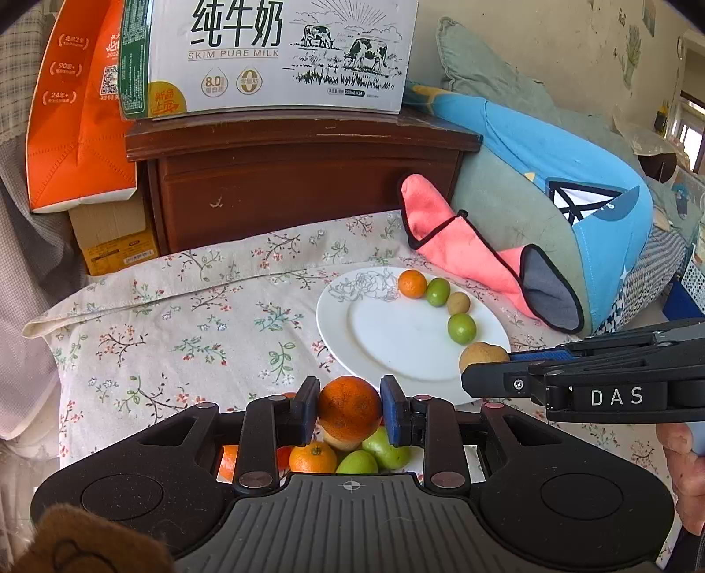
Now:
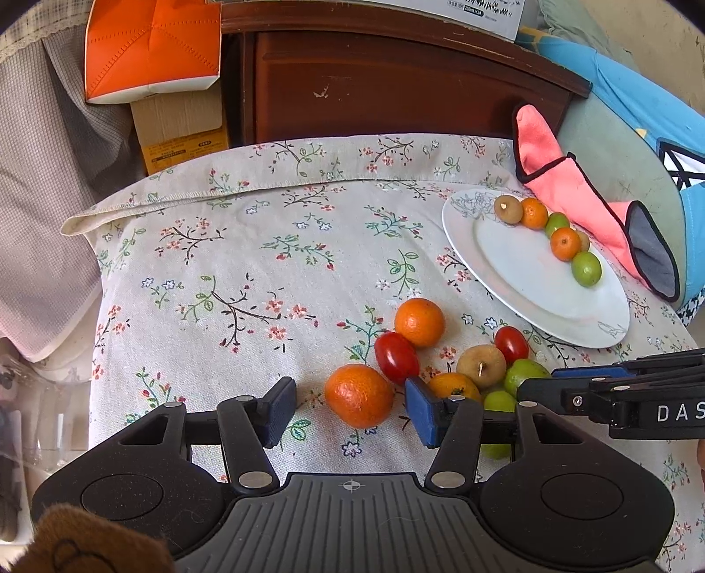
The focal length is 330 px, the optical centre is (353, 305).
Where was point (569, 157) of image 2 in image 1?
[458, 215]
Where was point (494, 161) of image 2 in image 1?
[383, 235]
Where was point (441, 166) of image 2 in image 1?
[329, 251]
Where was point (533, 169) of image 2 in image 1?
[424, 235]
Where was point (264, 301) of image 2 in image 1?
[175, 394]
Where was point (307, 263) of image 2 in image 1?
[206, 361]
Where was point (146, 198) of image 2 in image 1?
[85, 308]
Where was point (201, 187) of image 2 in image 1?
[127, 297]
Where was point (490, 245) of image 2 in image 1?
[364, 324]
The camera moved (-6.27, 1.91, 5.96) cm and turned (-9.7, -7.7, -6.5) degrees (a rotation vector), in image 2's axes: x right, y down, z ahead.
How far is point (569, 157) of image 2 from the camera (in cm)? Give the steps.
Same point in image 1: (458, 215)
Lens distortion: too large to triangulate
Depth ≈ 34.5 cm
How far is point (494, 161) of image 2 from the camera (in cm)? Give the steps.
Same point in image 1: (383, 235)
Lens distortion: too large to triangulate
Depth ≈ 36.2 cm
